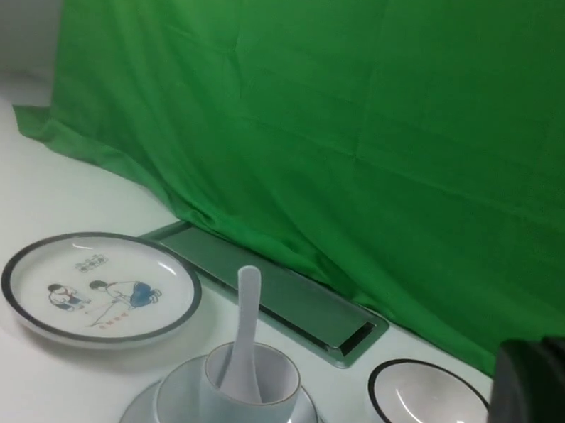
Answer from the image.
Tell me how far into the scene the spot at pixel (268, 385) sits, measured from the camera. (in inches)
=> Roughly 19.6 in.
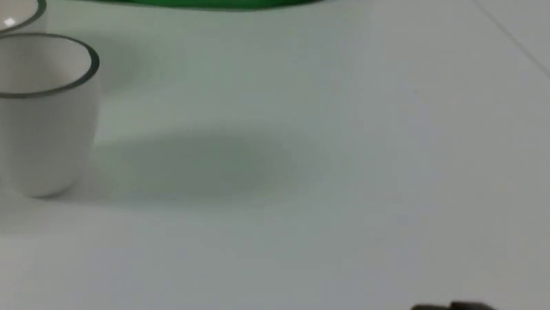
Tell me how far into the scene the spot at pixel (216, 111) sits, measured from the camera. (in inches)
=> Roughly 18.1 in.
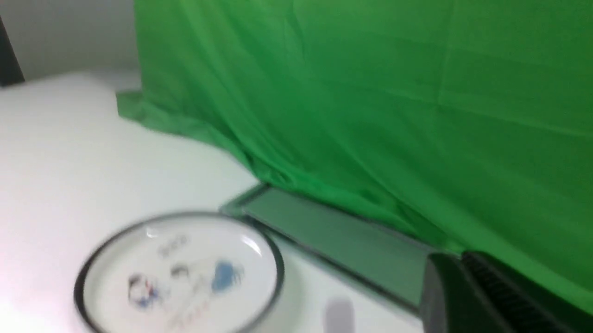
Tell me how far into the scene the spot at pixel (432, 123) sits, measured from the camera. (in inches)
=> Roughly 17.3 in.
